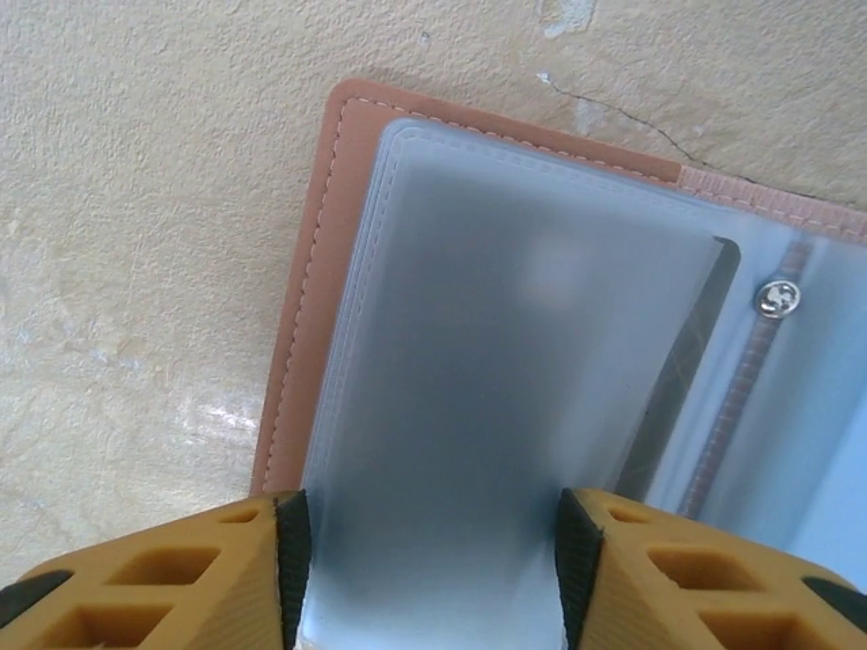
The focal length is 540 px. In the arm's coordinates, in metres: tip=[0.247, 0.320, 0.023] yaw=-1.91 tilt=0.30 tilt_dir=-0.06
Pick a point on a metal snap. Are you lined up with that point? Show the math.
Metal snap: pixel (779, 299)
Where the gripper would land: (434, 511)
Error right in the image ≈ 0.056 m
Error up in the image ≈ 0.038 m
Image right, in the arm's axes = (cos(yaw), sin(yaw)) = (cos(-1.91), sin(-1.91)) = (-0.333, -0.943)
Image up, in the arm's axes = (-sin(yaw), cos(yaw)) = (0.943, -0.333)
Move = error right * image right + error up * image up = 0.056 * (-0.333, -0.943) + 0.038 * (0.943, -0.333) = (0.017, -0.065) m
Goal = tip + move = (0.247, 0.320) + (0.017, -0.065) = (0.264, 0.255) m
Distance to move = sqrt(0.017^2 + (-0.065)^2) = 0.067 m
Lined up (within 0.02 m)? 0.067 >= 0.02, so no
